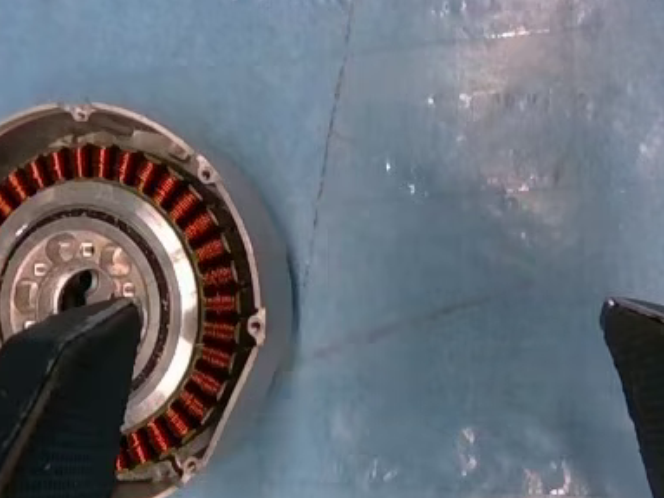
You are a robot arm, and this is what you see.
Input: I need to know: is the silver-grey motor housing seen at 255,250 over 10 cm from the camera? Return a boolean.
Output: True
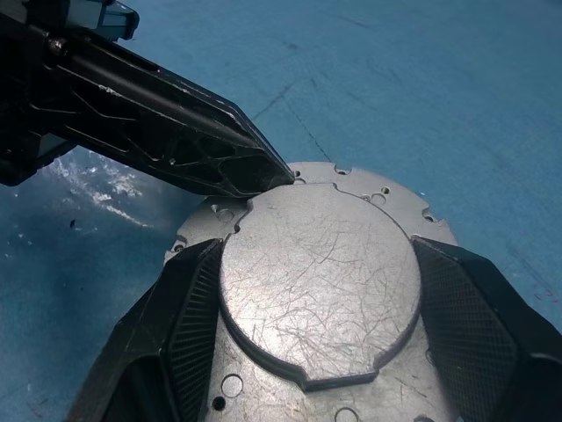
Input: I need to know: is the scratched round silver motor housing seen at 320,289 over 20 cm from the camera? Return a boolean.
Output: False
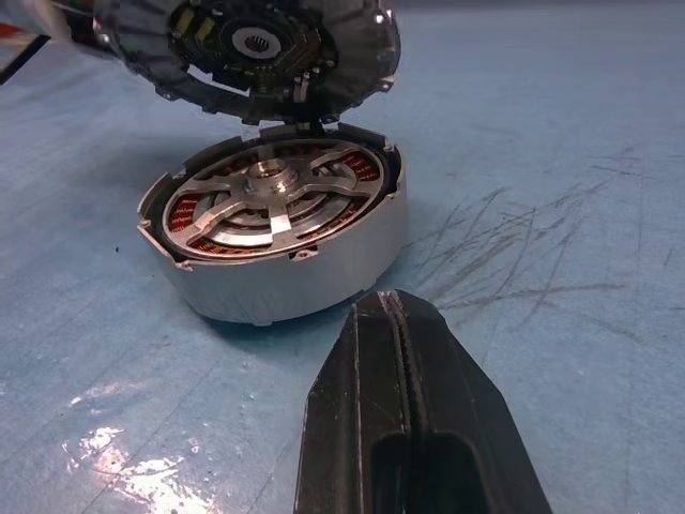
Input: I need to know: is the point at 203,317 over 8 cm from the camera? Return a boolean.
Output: True
